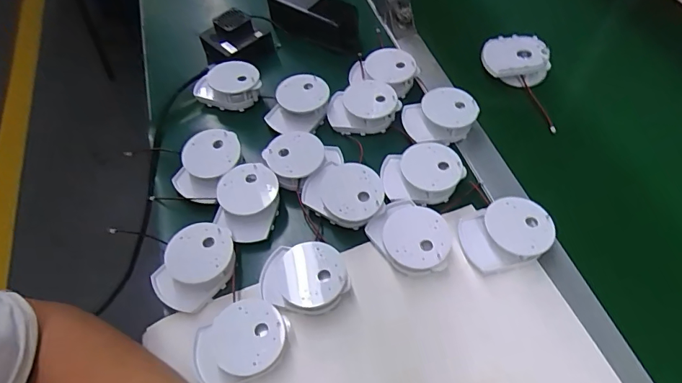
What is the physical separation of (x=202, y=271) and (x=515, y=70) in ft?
1.444

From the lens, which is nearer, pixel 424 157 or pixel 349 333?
pixel 349 333

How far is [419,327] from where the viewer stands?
1.350ft

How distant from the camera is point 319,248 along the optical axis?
0.417 m

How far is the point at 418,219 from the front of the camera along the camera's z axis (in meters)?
0.427

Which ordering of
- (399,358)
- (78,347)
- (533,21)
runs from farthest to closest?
(533,21), (399,358), (78,347)

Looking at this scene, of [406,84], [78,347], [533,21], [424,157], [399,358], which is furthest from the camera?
[533,21]

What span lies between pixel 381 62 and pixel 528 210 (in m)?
0.265

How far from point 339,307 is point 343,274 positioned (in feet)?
0.131

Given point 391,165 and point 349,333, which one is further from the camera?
point 391,165

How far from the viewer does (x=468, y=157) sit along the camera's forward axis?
1.706 feet

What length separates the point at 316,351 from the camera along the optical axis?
403 millimetres

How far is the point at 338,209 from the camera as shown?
43.9cm

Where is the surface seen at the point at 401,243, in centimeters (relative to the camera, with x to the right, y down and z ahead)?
(5.7, 4.9, 41.5)

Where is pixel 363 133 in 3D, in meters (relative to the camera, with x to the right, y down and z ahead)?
(0.027, -0.070, 0.534)

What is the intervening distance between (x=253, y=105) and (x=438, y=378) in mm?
382

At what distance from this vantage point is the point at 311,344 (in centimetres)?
40.6

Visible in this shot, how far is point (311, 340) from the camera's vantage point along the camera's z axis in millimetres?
407

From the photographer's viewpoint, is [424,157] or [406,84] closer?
[424,157]

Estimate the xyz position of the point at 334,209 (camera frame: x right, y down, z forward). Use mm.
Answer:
(-7, 18, 442)

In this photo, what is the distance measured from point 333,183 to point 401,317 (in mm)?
150

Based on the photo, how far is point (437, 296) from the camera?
42.1 centimetres

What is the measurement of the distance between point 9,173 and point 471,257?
153.8 centimetres
